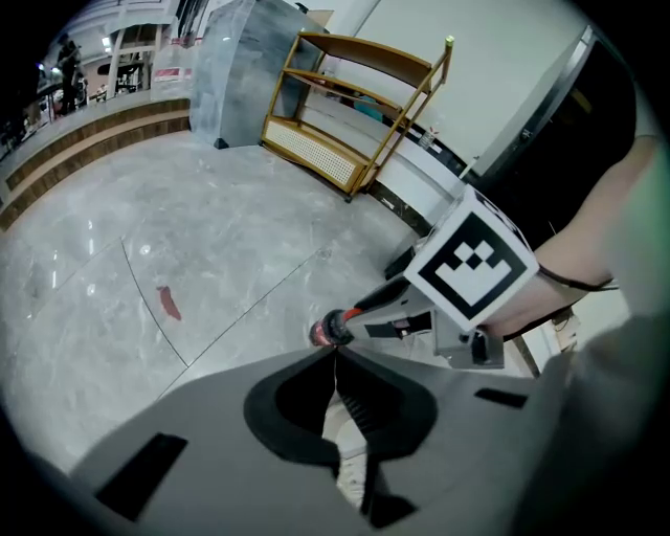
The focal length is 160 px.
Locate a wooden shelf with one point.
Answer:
(381,102)

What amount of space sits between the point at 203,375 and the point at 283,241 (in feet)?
1.238

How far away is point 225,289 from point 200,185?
1.456 ft

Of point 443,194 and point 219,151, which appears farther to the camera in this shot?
point 443,194

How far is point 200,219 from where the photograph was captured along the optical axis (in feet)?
1.206

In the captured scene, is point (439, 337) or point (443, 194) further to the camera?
point (443, 194)

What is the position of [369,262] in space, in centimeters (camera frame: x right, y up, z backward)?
(12.3, 2.2, -56.2)

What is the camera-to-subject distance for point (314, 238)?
0.514 metres

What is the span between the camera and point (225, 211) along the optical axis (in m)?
0.420

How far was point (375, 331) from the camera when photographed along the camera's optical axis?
164mm

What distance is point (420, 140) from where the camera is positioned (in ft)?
2.329

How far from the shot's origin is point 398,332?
147 mm

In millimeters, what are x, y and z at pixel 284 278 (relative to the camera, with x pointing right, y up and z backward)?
(-127, -27, -385)

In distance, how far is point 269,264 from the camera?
390 mm

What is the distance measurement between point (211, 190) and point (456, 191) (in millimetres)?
1178

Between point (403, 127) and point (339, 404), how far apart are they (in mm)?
1144

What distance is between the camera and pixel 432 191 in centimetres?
77.8

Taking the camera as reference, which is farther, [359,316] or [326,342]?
[326,342]
